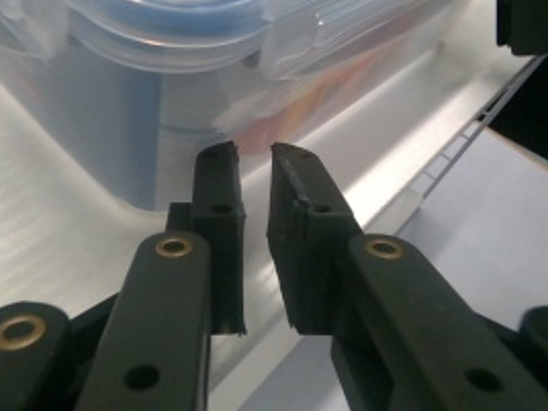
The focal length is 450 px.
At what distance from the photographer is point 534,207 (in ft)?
1.539

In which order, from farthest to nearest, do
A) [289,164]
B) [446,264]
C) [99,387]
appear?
[446,264] > [289,164] > [99,387]

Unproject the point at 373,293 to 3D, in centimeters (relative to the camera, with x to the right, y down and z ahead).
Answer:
(1.5, 1.3, 6.9)

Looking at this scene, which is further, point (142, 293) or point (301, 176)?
point (301, 176)

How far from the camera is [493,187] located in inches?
18.58

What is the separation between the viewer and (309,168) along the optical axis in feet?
0.356

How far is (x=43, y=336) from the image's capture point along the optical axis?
2.22 inches

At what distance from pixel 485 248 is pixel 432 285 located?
38.5 centimetres

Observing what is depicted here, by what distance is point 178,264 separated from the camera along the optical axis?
0.072 metres

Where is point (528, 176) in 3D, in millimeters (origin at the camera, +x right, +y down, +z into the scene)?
(265, -31, 496)

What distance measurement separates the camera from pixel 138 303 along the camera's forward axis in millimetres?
63

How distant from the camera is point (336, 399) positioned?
307mm

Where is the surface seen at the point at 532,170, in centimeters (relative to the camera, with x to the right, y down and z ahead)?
(27.3, -3.8, 50.4)

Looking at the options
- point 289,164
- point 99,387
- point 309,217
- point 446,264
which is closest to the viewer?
point 99,387

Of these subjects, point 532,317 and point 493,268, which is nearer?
point 532,317

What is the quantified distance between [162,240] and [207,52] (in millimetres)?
42

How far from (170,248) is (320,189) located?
0.118ft

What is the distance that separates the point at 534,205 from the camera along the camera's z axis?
47.1 cm

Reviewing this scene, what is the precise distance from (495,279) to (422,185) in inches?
4.00

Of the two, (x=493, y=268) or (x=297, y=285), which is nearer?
(x=297, y=285)

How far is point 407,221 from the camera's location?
1.351 feet

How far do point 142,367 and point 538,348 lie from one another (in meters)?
0.053

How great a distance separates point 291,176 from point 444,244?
34.1 cm
